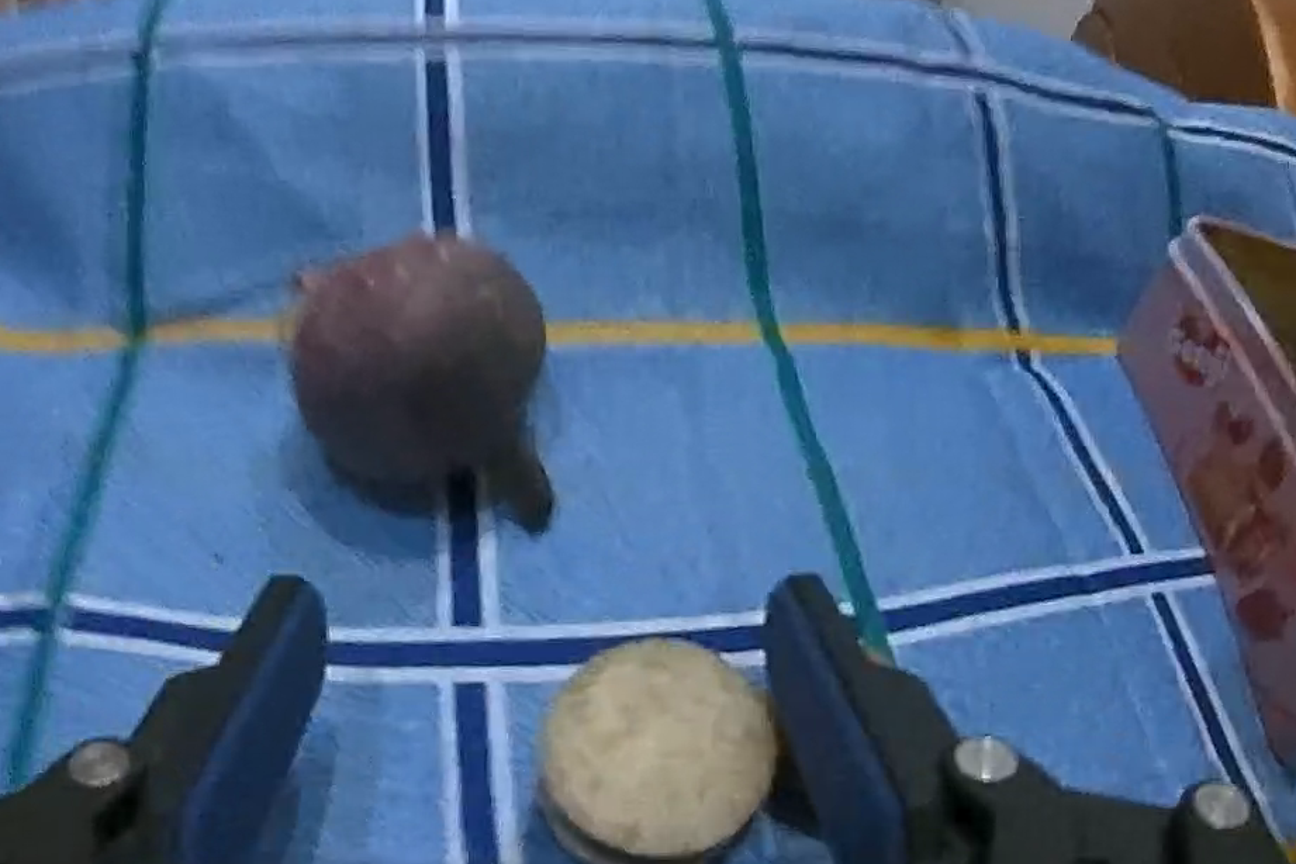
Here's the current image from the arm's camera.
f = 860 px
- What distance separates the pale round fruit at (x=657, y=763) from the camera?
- About 10.8 centimetres
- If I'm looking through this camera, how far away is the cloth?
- About 21.6 centimetres
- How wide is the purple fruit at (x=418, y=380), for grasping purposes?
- About 4.6 centimetres
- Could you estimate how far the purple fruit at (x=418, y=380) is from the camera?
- About 14.9 centimetres
